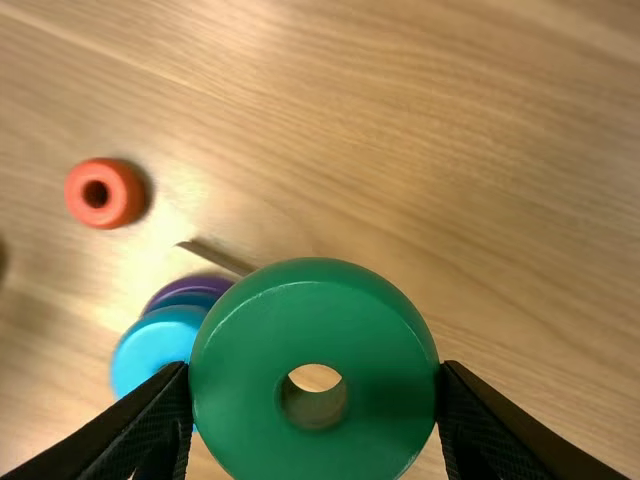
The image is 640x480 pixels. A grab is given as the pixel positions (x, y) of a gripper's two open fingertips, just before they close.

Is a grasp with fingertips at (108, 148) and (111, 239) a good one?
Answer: Yes

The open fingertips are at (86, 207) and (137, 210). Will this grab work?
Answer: No

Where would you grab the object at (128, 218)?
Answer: [[105, 142], [117, 245]]

